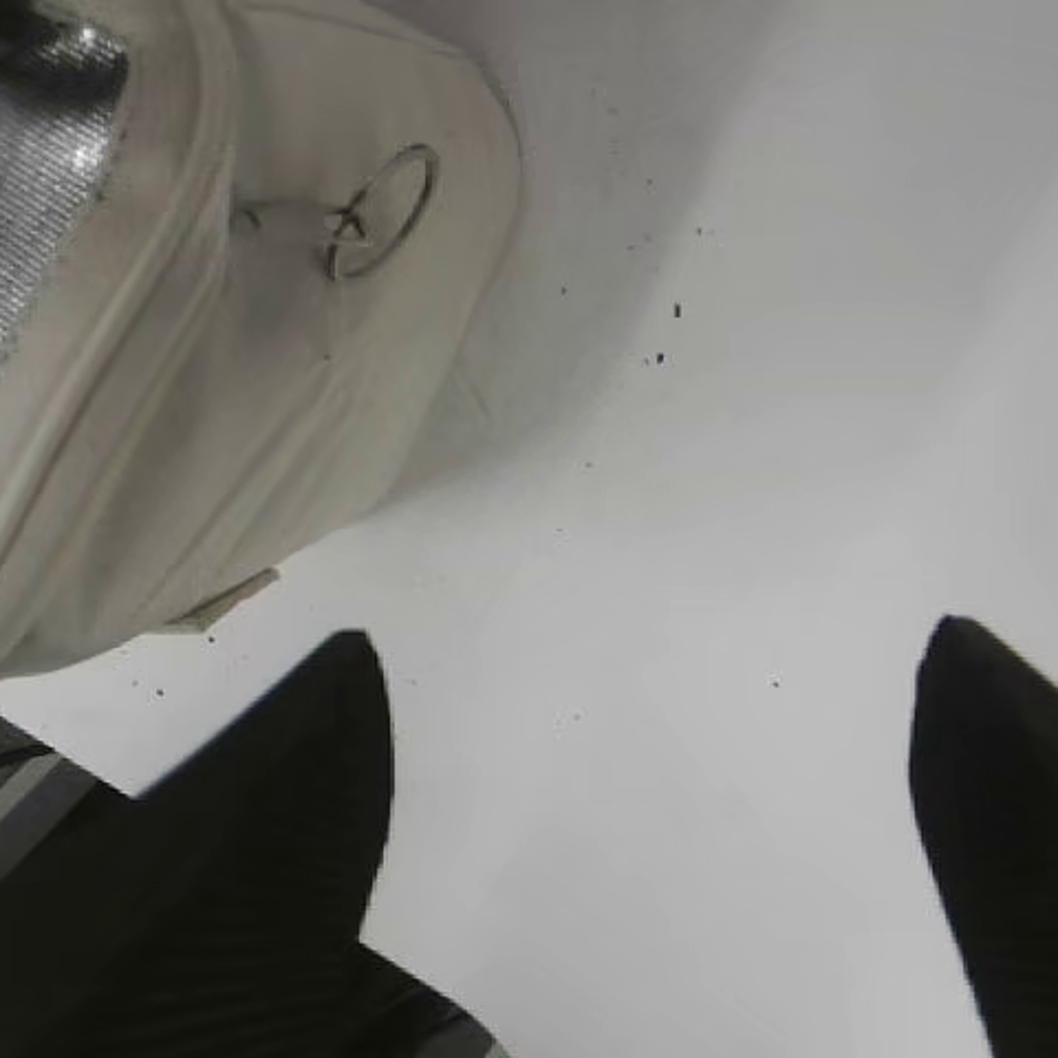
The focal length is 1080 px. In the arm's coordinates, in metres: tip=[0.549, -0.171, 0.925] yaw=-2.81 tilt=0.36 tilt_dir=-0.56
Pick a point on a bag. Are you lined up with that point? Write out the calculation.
Bag: pixel (177, 422)
Where the gripper would land: (779, 510)
Offset right in the image ≈ -0.090 m
Offset up in the image ≈ 0.028 m
Image right, in the arm's axes = (cos(yaw), sin(yaw)) = (cos(-2.81), sin(-2.81)) = (-0.946, -0.326)
Image up, in the arm's axes = (-sin(yaw), cos(yaw)) = (0.326, -0.946)
Move = offset right × image right + offset up × image up = -0.090 × (-0.946, -0.326) + 0.028 × (0.326, -0.946) = (0.094, 0.003) m
Target = tip + move = (0.549, -0.171) + (0.094, 0.003) = (0.643, -0.168) m
Length of the move = √(0.094² + 0.003²) = 0.094 m
Lined up (within 0.02 m)? 0.094 ≥ 0.02, so no
